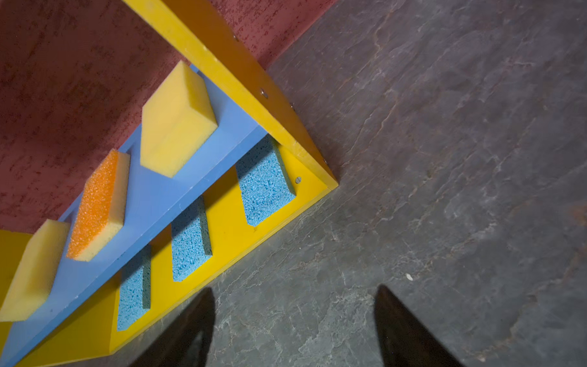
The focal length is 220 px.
Looking through the camera, the surface at (x=45, y=346) is about 34 centimetres away.
The camera sees the surface at (x=55, y=45) at a depth of 35 centimetres.
Comparing the surface at (x=367, y=5) and the surface at (x=163, y=25), the smaller distance from the camera belongs to the surface at (x=163, y=25).
The camera sees the surface at (x=199, y=229) at a depth of 35 centimetres.
From the lens, the surface at (x=370, y=69) is about 31 centimetres away.
Straight-line distance, the surface at (x=163, y=25) to the surface at (x=55, y=45): 43 centimetres.
The range from the camera to the surface at (x=113, y=74) is 40 centimetres.
